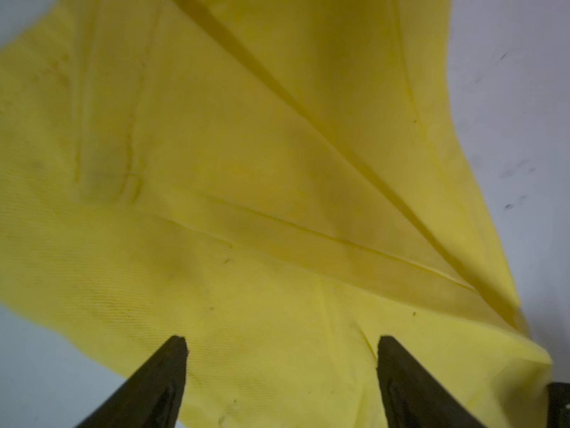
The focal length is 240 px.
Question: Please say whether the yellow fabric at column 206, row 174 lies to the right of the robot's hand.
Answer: No

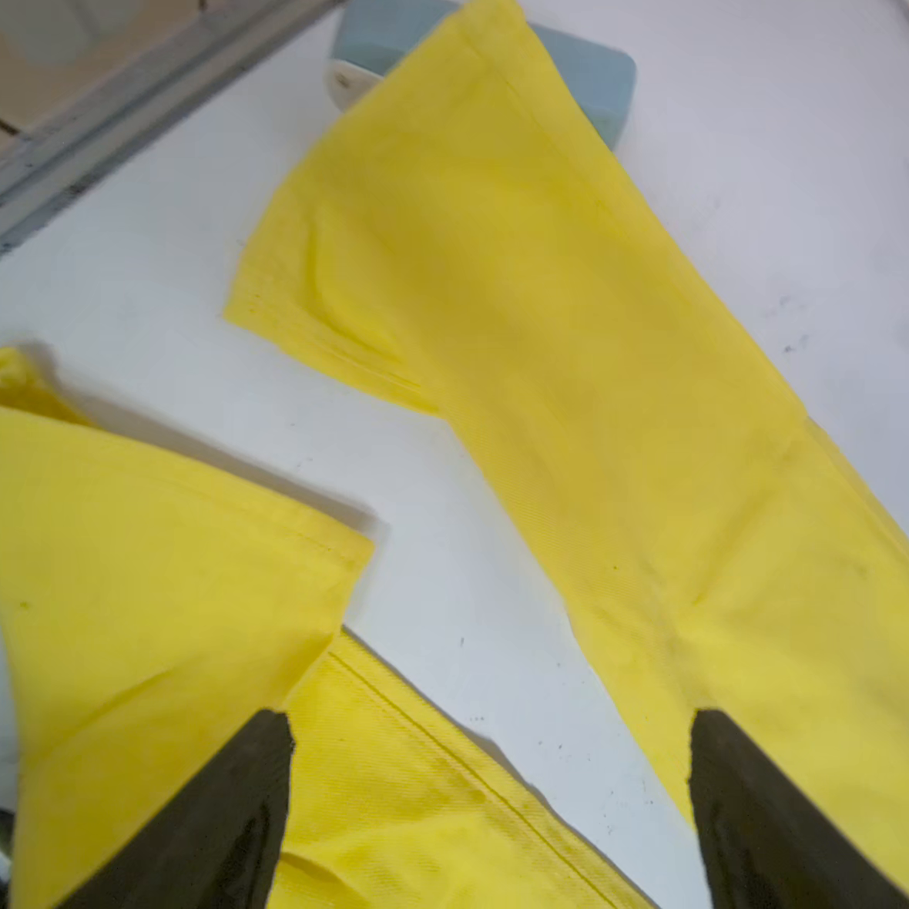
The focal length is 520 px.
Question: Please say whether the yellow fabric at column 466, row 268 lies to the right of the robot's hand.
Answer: No

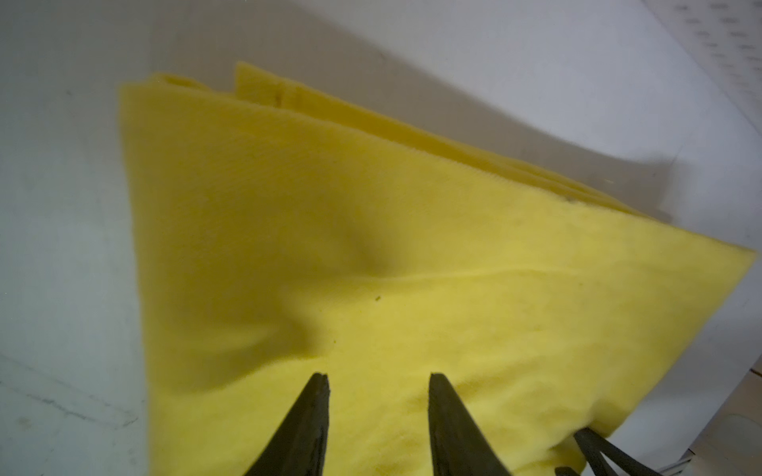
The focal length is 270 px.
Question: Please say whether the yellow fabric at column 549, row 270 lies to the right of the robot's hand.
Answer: Yes

